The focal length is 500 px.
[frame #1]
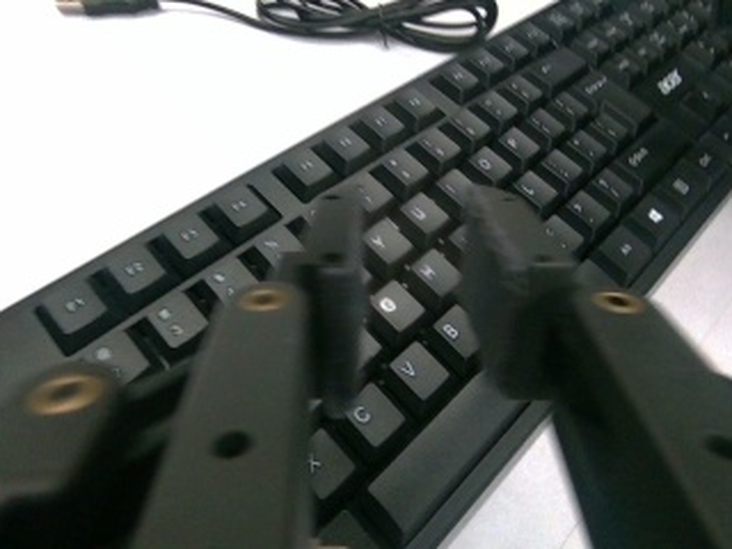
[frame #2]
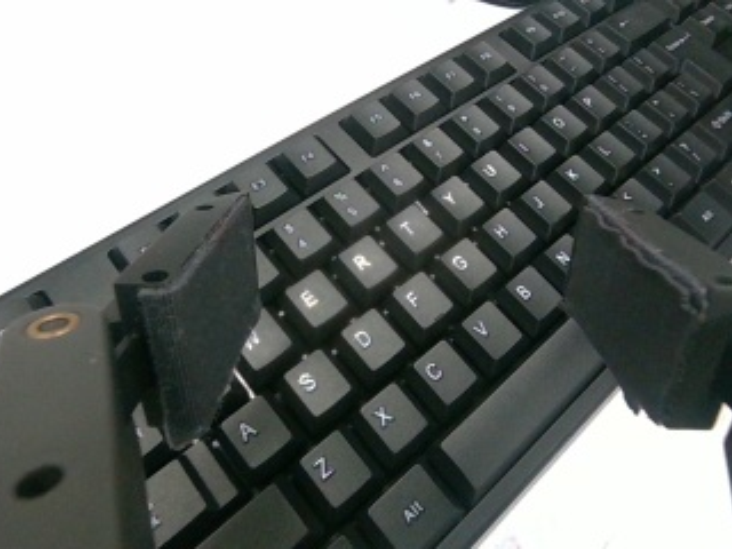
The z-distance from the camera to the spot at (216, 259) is 0.090 m.
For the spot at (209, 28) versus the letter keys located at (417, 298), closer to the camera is the letter keys located at (417, 298).
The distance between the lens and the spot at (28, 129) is 0.183 m.
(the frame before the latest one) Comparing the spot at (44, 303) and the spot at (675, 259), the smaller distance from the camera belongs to the spot at (44, 303).
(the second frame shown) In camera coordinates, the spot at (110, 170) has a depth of 0.178 m.
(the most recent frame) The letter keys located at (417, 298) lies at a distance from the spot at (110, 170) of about 0.119 m.
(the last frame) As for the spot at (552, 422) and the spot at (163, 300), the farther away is the spot at (552, 422).
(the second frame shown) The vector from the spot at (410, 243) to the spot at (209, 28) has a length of 0.146 m.
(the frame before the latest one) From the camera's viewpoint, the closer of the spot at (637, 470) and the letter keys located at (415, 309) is the spot at (637, 470).
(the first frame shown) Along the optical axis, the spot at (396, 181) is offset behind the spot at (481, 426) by 0.040 m.
